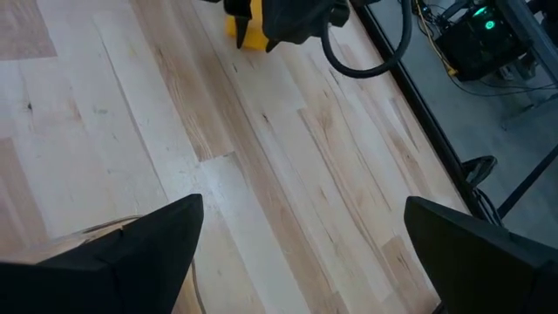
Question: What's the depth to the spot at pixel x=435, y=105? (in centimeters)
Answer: 226.5 centimeters from the camera.

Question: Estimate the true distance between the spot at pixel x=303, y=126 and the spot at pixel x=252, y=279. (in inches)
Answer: I get 8.1 inches.

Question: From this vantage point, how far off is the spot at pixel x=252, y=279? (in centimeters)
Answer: The depth is 28.7 centimeters.

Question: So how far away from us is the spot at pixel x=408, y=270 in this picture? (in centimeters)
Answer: I'd estimate 38.5 centimeters.

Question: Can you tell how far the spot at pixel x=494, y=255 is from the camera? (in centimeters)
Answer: Estimated at 6.8 centimeters.

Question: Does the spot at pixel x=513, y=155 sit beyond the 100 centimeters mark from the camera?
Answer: Yes

